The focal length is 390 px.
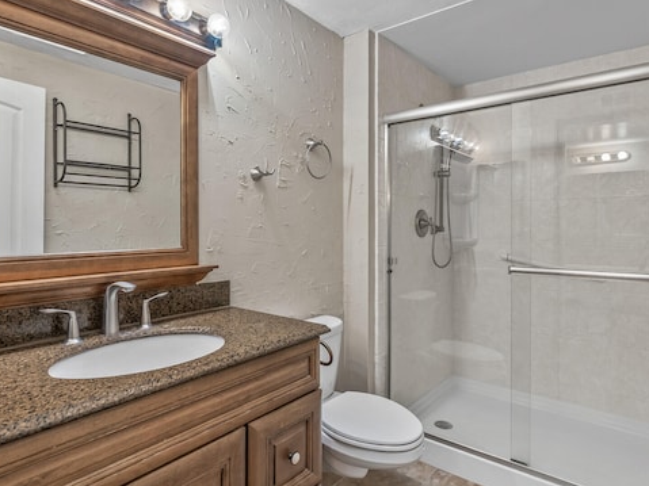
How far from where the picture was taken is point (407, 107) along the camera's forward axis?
2339mm

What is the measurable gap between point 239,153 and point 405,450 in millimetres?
1358

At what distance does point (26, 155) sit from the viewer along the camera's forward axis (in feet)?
3.78

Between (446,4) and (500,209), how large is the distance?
1.21 m

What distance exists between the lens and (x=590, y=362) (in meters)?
2.26

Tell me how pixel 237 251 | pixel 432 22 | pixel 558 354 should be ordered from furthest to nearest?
pixel 558 354 → pixel 432 22 → pixel 237 251

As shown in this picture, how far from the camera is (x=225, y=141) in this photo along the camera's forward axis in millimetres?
1615

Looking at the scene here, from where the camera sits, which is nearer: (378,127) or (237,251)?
(237,251)

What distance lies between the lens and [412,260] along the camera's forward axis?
7.73 feet

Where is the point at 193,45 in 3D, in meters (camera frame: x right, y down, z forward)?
(-0.48, -0.73, 1.45)

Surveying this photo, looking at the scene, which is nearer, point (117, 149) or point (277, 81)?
point (117, 149)

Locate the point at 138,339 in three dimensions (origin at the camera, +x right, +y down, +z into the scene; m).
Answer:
(-0.56, 0.29, 1.24)

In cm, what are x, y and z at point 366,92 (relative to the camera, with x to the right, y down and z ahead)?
(24, -83, 210)

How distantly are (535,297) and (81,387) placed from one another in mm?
2415

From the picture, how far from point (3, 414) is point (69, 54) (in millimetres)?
1025

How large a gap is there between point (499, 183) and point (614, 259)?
777 mm

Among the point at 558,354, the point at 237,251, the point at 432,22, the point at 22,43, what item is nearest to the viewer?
the point at 22,43

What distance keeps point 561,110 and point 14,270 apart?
261cm

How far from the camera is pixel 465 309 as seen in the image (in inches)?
102

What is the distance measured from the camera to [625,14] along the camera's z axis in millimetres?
1796

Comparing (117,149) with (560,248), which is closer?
(117,149)

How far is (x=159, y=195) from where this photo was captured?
143 cm

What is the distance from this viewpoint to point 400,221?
2.28 meters
